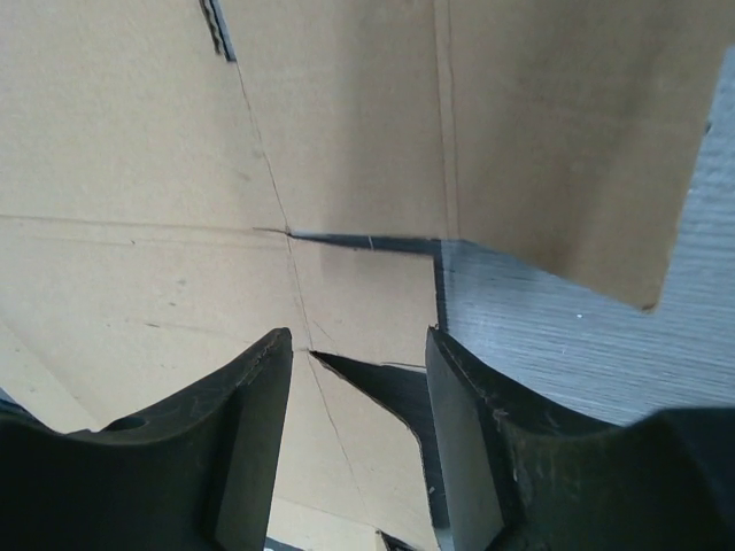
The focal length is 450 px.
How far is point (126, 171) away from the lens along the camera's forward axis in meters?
0.181

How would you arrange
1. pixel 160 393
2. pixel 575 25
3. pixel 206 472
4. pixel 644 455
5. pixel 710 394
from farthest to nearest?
pixel 160 393
pixel 710 394
pixel 575 25
pixel 206 472
pixel 644 455

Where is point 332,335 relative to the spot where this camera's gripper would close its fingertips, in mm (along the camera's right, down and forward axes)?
(-10, 6, 49)

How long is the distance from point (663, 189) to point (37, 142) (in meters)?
0.231

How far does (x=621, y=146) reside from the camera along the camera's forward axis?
0.367 feet

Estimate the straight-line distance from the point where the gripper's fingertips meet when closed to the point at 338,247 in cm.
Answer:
3.5

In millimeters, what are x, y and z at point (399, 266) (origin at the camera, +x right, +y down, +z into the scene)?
(13, -5, 161)

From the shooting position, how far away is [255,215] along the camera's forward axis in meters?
0.171

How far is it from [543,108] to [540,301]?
0.063 meters

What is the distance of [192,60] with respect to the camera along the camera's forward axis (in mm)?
140

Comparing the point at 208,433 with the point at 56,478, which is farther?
the point at 208,433

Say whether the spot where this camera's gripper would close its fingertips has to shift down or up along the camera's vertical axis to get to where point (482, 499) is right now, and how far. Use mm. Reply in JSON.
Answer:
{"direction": "down", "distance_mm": 21}

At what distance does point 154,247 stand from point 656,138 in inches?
7.60

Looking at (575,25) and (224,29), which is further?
(224,29)

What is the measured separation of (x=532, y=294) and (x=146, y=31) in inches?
5.87

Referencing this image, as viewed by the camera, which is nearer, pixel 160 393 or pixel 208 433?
pixel 208 433

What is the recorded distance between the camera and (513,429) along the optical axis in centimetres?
6.4

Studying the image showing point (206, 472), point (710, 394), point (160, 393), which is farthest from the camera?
point (160, 393)

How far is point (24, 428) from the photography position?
0.124 feet

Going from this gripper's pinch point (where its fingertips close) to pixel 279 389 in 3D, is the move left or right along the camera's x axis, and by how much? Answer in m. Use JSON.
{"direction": "left", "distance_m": 0.021}

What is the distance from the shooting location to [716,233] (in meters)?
0.116

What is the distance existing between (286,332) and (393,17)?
93mm

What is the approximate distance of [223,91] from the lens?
143 millimetres

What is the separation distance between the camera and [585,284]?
13.8 centimetres

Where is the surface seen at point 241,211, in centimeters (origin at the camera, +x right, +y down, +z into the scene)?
(-4.6, -2.6, 17.2)

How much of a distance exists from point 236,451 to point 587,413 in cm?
14.3

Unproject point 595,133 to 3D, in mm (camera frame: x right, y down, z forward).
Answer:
(59, -37, 112)
